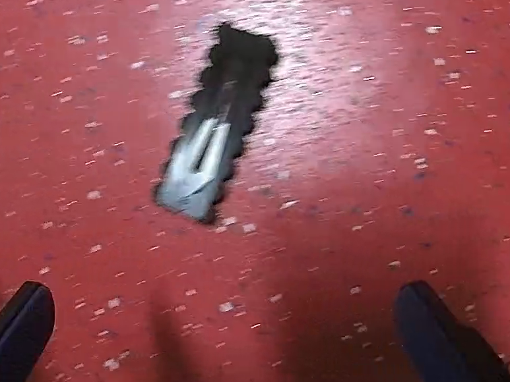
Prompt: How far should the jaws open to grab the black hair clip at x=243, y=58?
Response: 2.5 centimeters or so.

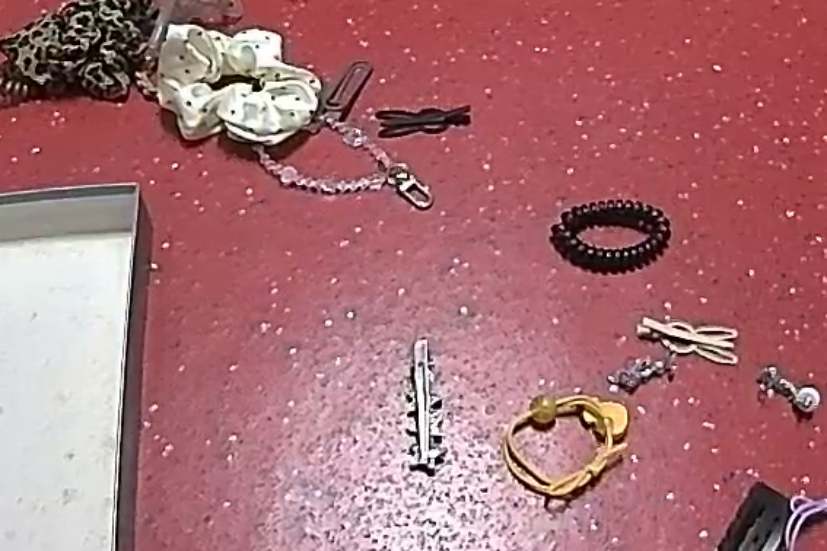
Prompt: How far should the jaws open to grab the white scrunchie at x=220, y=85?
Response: 9.7 centimeters or so.

